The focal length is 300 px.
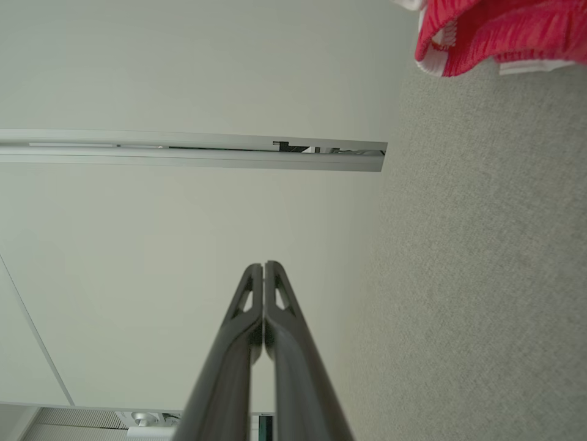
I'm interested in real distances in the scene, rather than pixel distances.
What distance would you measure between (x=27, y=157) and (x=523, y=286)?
0.875m

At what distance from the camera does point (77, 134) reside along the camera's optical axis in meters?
0.628

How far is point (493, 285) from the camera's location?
0.192 meters

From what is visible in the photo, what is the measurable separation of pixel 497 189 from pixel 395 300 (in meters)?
0.156

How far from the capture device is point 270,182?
2.320ft

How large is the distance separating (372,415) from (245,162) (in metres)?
0.538

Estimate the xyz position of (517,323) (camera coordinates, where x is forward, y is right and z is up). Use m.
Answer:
(0.171, 0.122, -0.056)

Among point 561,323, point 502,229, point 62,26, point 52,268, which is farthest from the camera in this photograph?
point 52,268

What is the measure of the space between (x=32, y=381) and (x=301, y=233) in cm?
104.4

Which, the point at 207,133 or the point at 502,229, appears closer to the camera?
the point at 502,229

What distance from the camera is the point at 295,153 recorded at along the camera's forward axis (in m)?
0.692

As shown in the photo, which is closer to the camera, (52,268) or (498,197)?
(498,197)

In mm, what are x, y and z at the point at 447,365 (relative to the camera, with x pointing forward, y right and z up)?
(222, 111, -106)

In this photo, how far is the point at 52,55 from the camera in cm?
56.7

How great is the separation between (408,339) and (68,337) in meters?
1.007

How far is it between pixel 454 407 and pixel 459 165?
172 millimetres

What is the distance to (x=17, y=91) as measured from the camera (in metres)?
0.583

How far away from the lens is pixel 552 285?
6.14 inches

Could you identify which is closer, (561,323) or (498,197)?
(561,323)

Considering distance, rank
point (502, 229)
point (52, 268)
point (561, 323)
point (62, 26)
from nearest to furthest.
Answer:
point (561, 323) < point (502, 229) < point (62, 26) < point (52, 268)

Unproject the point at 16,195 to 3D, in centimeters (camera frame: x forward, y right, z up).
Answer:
(65.6, -66.6, 6.5)

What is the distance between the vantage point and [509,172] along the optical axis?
0.624ft

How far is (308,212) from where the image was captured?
2.441 ft
